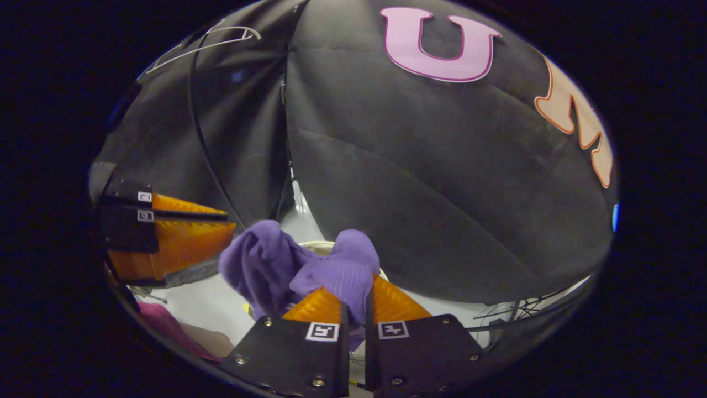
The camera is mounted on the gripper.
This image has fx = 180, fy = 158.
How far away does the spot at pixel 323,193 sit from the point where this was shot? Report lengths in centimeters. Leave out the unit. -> 78.9
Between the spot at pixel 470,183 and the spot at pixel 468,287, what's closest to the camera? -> spot at pixel 470,183
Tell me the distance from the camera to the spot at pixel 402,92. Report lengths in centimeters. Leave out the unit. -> 33.2
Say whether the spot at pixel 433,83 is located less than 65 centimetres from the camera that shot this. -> yep
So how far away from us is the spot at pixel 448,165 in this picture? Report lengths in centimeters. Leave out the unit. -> 38.1
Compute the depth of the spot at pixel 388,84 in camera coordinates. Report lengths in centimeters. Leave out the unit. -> 33.6
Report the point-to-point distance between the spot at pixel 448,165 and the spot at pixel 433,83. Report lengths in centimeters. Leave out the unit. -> 22.9
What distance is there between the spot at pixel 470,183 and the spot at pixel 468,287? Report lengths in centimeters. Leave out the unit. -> 54.8
